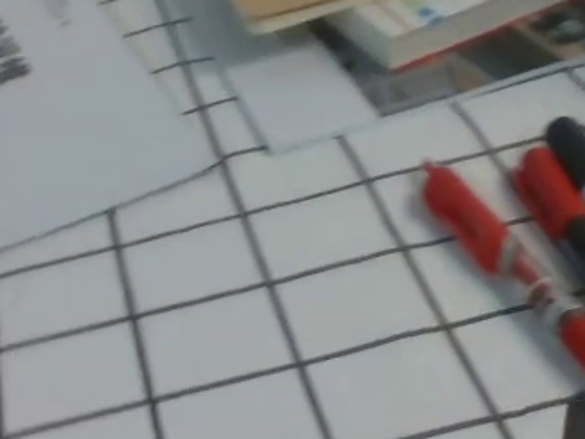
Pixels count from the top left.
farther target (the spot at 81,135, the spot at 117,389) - The spot at 81,135.
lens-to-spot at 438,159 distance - 16.2 inches.
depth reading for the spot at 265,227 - 15.4 inches.
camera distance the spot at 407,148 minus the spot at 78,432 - 3.7 inches.
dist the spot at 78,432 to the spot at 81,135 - 6.0 inches.
